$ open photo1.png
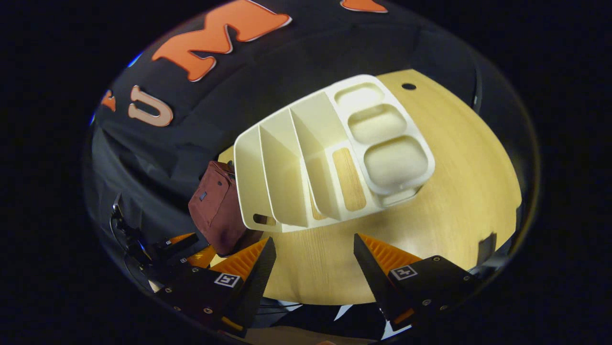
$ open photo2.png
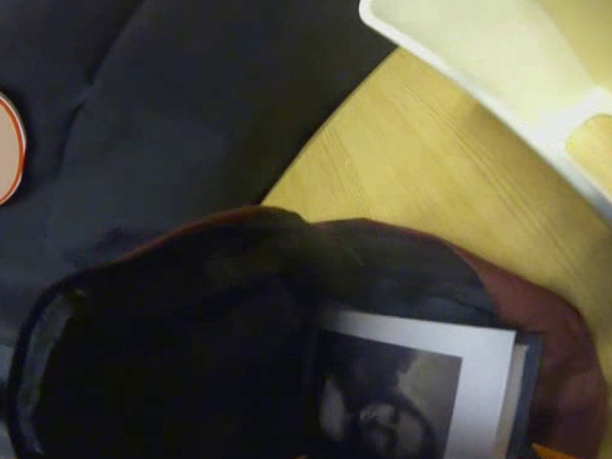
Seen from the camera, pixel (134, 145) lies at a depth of 16.3 inches.
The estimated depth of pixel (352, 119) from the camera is 19.2 inches.
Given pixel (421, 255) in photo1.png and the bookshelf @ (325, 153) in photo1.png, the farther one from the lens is the bookshelf @ (325, 153) in photo1.png.
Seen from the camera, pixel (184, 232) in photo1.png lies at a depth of 22.9 inches.
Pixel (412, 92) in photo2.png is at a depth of 16.5 inches.
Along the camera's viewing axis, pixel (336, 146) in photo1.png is 15.4 inches out.
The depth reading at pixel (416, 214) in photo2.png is 13.7 inches.
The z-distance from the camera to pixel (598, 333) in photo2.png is 7.4 inches.
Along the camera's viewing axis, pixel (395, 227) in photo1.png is 11.0 inches out.
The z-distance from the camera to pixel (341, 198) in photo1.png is 14.2 inches.
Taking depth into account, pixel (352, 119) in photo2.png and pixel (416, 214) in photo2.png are 8.0 inches apart.
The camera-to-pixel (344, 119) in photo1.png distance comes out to 9.0 inches.
